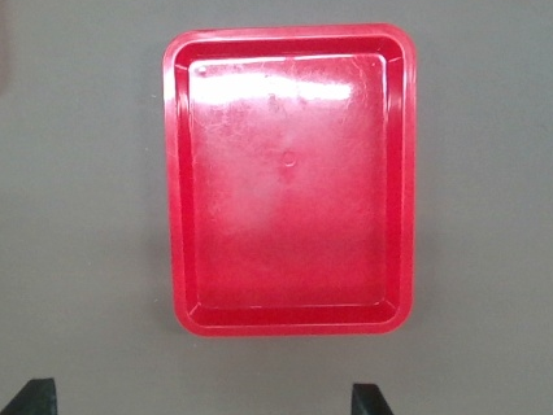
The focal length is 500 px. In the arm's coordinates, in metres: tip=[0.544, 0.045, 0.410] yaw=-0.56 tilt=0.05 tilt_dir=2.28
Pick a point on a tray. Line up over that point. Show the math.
Tray: pixel (288, 177)
Going straight down, the gripper lands at: (246, 226)
Gap right in the image: about 0.049 m
Gap up in the image: about 0.056 m
Image right, in the arm's axes = (cos(yaw), sin(yaw)) = (cos(-0.56), sin(-0.56)) = (0.847, -0.531)
Image up, in the arm's axes = (-sin(yaw), cos(yaw)) = (0.531, 0.847)
Move = gap right * image right + gap up * image up = 0.049 * (0.847, -0.531) + 0.056 * (0.531, 0.847) = (0.071, 0.021) m
Target = tip + move = (0.544, 0.045) + (0.071, 0.021) = (0.615, 0.066) m
Distance to move = sqrt(0.071^2 + 0.021^2) = 0.074 m
Lined up before moving (within 0.02 m)? 0.074 >= 0.02, so no
